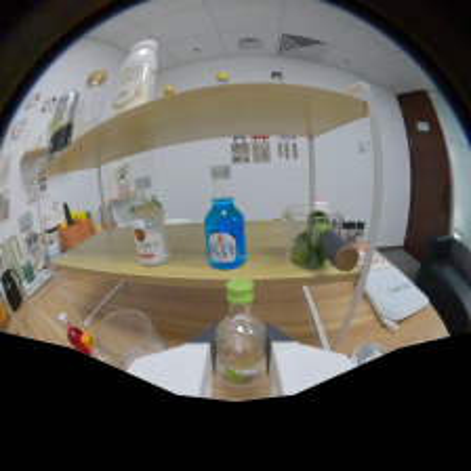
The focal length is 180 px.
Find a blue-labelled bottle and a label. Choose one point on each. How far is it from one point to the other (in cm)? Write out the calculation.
Blue-labelled bottle: at (223, 226), depth ≈ 16.4 cm
Label: at (223, 247), depth ≈ 16.9 cm
Difference across the image ≈ 1.9 cm
Depth difference = 16.9 - 16.4 = 0.5 cm
Distance = √(difference across the image² + depth difference²) = √(1.9² + 0.5²) = 2.0 cm
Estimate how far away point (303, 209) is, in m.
0.190
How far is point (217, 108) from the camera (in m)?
0.143
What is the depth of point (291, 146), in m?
1.716
